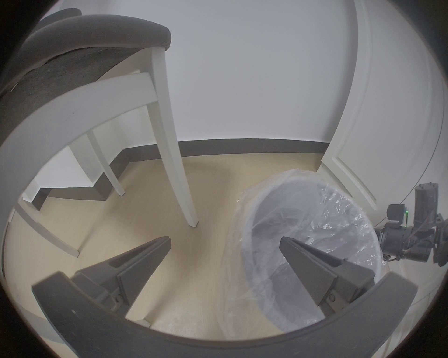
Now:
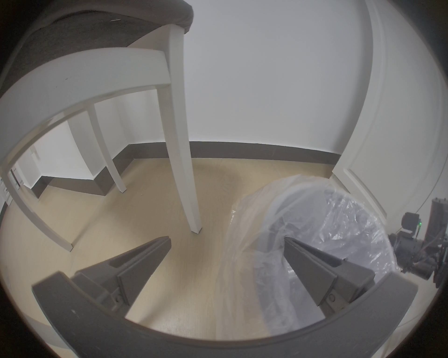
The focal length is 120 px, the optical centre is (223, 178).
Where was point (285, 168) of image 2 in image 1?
[275, 160]
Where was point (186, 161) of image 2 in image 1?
[178, 162]
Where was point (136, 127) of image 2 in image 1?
[129, 131]
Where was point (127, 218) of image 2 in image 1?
[129, 219]
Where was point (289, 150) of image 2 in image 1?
[278, 143]
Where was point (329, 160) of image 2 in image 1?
[318, 149]
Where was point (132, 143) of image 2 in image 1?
[126, 148]
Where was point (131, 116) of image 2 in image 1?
[123, 121]
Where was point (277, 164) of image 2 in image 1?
[268, 157]
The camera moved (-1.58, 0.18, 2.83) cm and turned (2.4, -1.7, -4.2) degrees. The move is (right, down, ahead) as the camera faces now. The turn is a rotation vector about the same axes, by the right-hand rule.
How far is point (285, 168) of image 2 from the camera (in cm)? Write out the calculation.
In image 1: (275, 160)
Lens distortion: small
With the camera's turn undone = (275, 160) rotated by (-2.4, 1.7, 4.2) degrees = (280, 169)
Disparity in x = 280 - 285 = -5 px, too small to triangulate
Estimated depth ≈ 61.0 cm
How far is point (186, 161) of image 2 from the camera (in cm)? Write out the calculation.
In image 1: (178, 162)
Lens distortion: small
With the camera's turn undone = (178, 162) rotated by (-2.4, 1.7, 4.2) degrees = (183, 164)
Disparity in x = 183 - 186 = -3 px, too small to triangulate
Estimated depth ≈ 18.4 cm
